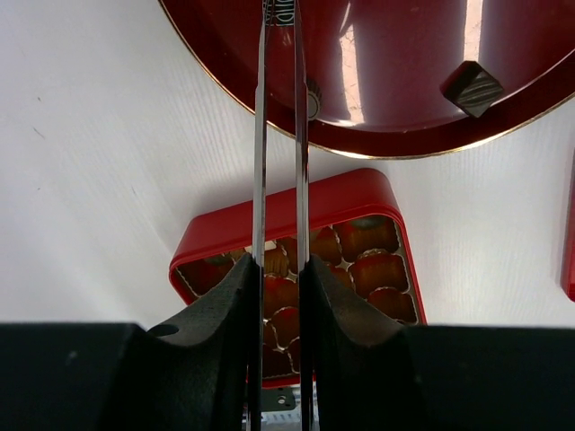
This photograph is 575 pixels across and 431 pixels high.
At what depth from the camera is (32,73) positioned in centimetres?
24.8

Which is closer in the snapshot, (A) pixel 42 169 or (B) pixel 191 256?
(B) pixel 191 256

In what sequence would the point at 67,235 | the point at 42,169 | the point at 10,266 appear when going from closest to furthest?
the point at 42,169
the point at 67,235
the point at 10,266

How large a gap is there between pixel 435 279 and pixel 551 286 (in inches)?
4.39

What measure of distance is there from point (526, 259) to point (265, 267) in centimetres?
23.7

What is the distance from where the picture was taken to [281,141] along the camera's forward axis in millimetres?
267

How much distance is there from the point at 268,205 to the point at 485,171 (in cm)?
17.1

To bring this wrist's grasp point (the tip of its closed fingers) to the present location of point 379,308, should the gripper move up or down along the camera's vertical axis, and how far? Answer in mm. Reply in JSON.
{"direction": "down", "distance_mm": 67}

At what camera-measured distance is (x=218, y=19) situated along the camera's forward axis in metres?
0.218

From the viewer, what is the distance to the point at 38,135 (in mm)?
275

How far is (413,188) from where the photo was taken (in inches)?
11.18

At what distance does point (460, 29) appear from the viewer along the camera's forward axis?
0.214m

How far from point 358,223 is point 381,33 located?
13.5 centimetres

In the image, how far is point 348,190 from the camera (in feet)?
0.841

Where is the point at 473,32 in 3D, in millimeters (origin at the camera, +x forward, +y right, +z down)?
(215, 114, -114)

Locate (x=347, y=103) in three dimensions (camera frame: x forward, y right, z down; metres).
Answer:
(0.244, 0.041, -0.079)

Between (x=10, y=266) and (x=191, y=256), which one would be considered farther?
(x=10, y=266)

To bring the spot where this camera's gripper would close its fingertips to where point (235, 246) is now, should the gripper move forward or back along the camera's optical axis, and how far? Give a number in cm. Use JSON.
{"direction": "forward", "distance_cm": 10.8}

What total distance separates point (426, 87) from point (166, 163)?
202 millimetres

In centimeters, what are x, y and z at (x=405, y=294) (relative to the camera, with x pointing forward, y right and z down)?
(31.0, 10.3, 6.8)

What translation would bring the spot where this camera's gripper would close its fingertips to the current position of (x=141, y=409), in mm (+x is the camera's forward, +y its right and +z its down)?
(-114, -12, 1)

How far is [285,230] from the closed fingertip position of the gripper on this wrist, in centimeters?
9.9

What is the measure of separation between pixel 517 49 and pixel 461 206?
0.120m

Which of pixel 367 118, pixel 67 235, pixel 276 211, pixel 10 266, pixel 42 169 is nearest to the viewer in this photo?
pixel 367 118

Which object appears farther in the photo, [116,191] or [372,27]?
[116,191]

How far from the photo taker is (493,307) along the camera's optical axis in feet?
1.173

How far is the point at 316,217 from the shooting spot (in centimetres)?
24.3
